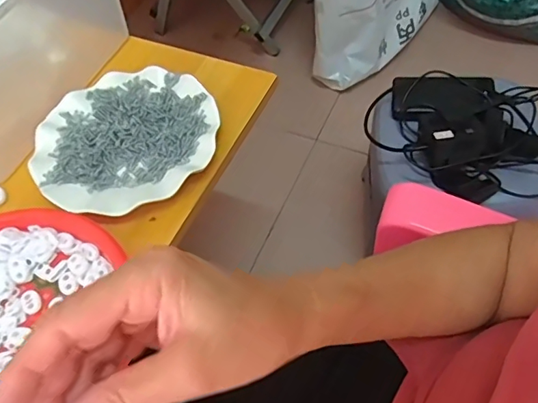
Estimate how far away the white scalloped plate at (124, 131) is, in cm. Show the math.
Endpoints: (34, 140), (216, 140)
True size ~ 19.0 cm
Apparent size = 216 - 34 = 182 px
Focal length ~ 490 px
Depth = focal length * true size / apparent size = 490 * 19.0 / 182 = 51.2 cm
